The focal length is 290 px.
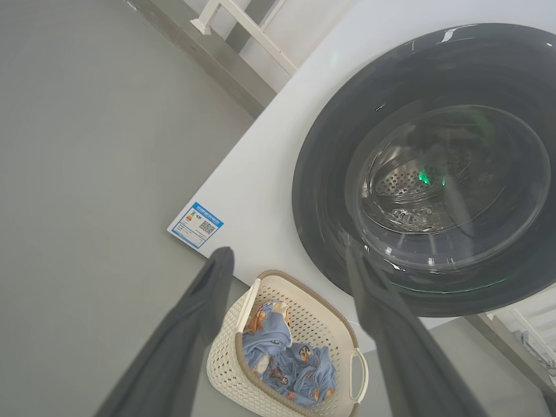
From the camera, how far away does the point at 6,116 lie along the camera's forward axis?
544 mm

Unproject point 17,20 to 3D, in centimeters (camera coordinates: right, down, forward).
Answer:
(-63.2, -45.6, 68.7)

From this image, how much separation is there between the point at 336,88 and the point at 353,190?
0.537ft

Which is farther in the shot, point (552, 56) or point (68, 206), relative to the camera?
point (68, 206)

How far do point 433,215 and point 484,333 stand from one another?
1.481 metres

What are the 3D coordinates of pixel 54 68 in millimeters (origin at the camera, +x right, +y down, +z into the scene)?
(-528, -330, 683)

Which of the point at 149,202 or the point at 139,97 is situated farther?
the point at 139,97

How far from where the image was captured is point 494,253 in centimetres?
47.8

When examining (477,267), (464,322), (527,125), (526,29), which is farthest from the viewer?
(464,322)

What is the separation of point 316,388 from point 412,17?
2.004ft

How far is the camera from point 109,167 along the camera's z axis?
632 millimetres

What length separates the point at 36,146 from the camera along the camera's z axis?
55.0cm

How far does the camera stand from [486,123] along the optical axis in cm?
38.7

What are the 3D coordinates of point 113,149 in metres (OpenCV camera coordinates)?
(-0.371, -0.134, 0.666)

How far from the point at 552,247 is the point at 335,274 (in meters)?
0.353

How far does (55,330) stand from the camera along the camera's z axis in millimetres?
418

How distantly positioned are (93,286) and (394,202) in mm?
529

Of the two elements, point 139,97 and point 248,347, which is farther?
point 139,97

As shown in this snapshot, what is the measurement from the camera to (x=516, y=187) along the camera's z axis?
1.417 ft

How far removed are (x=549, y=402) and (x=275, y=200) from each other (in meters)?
2.405

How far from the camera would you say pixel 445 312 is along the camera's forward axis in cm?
52.4

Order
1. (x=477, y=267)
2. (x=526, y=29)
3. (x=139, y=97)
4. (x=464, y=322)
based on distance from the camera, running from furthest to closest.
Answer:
(x=464, y=322) > (x=139, y=97) > (x=477, y=267) > (x=526, y=29)

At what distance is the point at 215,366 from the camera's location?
1.614ft
